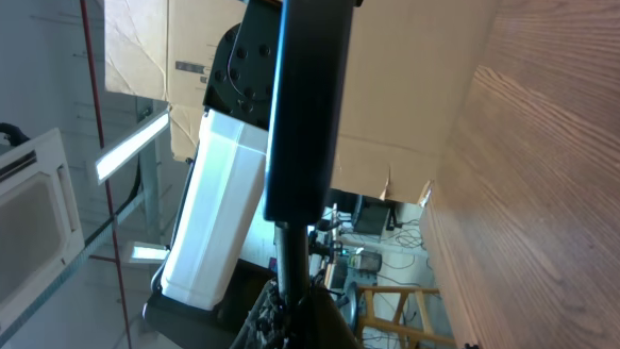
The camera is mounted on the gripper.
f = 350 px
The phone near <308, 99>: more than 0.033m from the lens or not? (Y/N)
Y

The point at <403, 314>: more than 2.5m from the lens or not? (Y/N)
Y

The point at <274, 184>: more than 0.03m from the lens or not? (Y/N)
Y

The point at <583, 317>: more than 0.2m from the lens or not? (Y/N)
Y

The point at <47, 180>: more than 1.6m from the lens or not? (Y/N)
Y

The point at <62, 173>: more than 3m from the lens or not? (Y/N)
N

